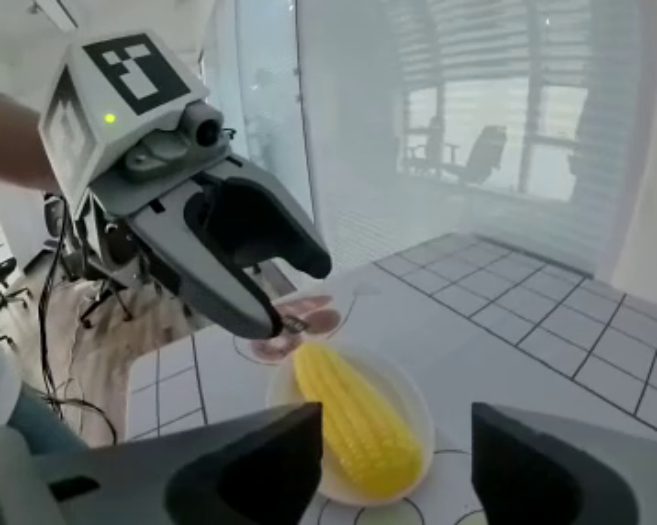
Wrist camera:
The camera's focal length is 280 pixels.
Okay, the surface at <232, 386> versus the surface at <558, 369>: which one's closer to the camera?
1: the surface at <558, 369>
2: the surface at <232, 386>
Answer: 1: the surface at <558, 369>
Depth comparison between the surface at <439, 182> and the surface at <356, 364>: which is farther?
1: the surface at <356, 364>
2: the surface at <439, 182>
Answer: 2: the surface at <439, 182>
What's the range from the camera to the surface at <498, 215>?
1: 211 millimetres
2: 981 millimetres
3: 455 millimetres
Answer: 3: 455 millimetres
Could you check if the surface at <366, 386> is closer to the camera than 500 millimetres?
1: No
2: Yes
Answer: 2: Yes
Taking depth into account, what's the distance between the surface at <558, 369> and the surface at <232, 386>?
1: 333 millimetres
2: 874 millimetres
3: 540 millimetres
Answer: 1: 333 millimetres
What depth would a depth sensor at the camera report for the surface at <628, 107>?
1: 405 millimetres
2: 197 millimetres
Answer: 2: 197 millimetres
